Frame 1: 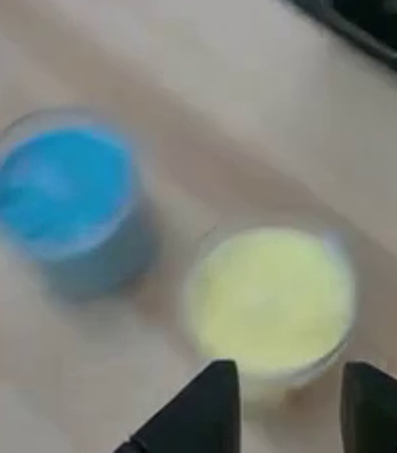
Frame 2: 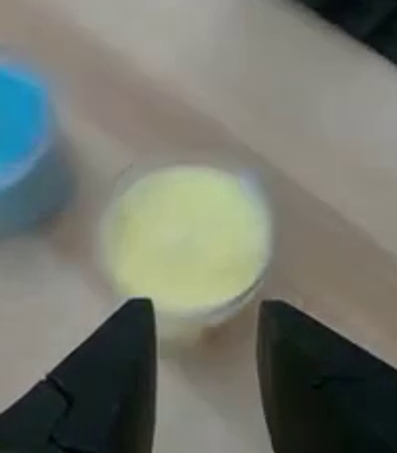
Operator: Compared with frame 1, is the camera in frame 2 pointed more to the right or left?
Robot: Right.
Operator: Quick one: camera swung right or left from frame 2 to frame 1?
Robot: Left.
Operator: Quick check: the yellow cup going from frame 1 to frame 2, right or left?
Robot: Left.
